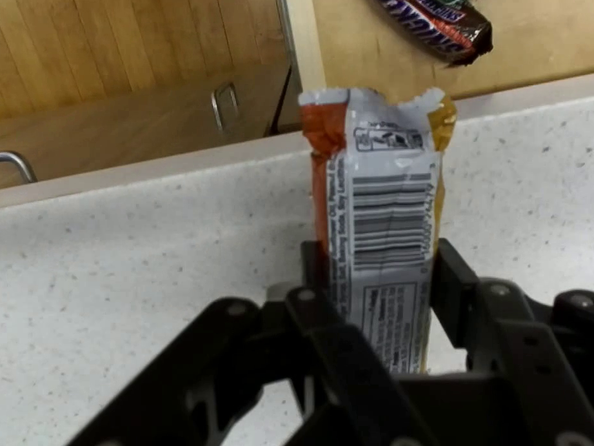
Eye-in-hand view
Question: Does the photo show a wrapped snack bar?
Answer: Yes.

Question: Where along the depth axis is the spot at pixel [318, 180], counting from the camera? I need it in cm.
Answer: 14.8 cm.

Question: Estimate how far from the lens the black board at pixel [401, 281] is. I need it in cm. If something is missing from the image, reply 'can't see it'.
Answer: can't see it

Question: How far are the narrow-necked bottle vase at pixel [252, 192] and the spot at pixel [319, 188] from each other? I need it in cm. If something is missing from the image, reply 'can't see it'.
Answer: can't see it

Question: Who's farther from the camera here, the spot at pixel [283, 269] or the spot at pixel [140, 77]?
Answer: The spot at pixel [140, 77].

